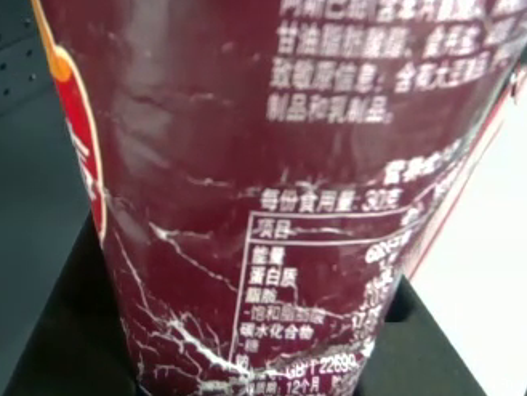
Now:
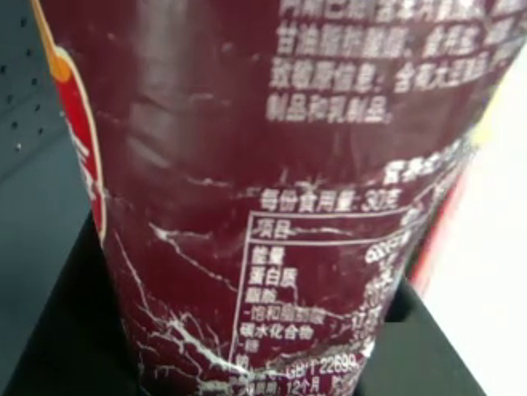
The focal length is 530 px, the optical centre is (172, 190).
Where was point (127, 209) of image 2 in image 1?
on the gripper
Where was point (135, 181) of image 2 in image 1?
on the gripper
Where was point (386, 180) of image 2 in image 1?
on the gripper
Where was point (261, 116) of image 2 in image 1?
on the gripper
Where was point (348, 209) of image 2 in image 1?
on the gripper
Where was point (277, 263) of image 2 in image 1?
on the gripper
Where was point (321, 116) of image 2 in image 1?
on the gripper
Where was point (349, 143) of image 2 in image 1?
on the gripper
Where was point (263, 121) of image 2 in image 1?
on the gripper
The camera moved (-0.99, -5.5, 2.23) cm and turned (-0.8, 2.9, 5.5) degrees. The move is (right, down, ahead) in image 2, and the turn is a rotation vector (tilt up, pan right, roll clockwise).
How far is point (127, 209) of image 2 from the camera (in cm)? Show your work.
In image 1: it moves with the camera, so can't triangulate
Estimated depth ≈ 5.7 cm
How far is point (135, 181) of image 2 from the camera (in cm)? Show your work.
In image 1: it moves with the camera, so can't triangulate
Estimated depth ≈ 5.4 cm
